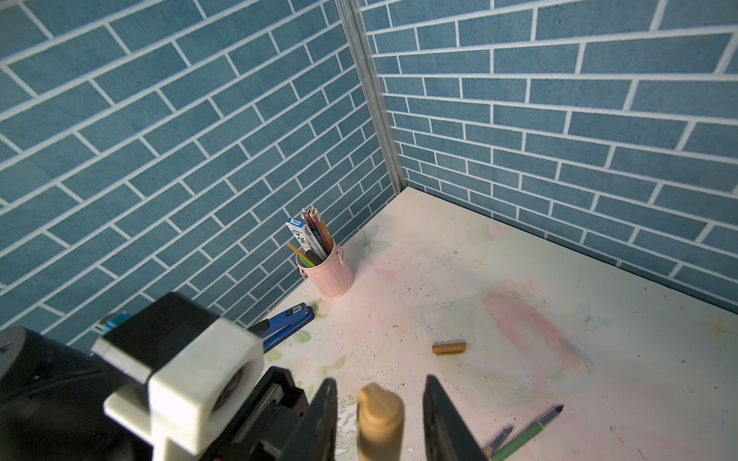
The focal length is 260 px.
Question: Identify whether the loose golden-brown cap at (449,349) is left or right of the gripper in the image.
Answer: right

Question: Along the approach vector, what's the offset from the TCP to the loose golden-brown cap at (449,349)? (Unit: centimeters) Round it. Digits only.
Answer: 26

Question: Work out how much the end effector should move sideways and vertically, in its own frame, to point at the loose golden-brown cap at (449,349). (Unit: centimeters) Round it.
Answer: right 13 / down 27

